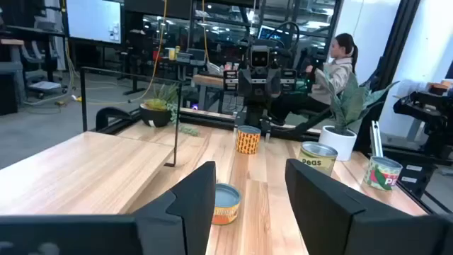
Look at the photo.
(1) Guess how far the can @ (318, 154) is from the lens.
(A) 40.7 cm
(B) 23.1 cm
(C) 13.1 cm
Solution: (A)
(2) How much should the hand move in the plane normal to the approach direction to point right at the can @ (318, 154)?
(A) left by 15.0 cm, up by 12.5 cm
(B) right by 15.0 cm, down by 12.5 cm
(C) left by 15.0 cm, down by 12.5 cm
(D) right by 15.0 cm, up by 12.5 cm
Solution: (B)
